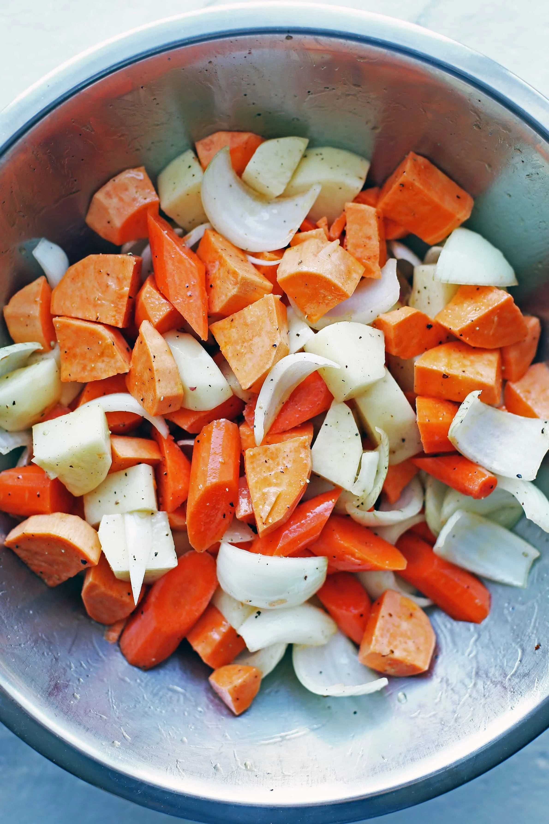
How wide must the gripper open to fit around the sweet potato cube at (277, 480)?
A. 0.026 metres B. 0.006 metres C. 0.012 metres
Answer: A. 0.026 metres
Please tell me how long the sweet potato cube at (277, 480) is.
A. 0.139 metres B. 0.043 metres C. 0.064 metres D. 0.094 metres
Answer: B. 0.043 metres
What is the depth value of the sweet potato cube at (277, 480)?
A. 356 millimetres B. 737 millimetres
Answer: A. 356 millimetres
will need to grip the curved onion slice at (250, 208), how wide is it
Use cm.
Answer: 2.4 centimetres
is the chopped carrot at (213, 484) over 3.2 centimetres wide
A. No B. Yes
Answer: A. No
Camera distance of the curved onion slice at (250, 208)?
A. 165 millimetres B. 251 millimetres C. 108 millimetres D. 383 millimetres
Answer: D. 383 millimetres
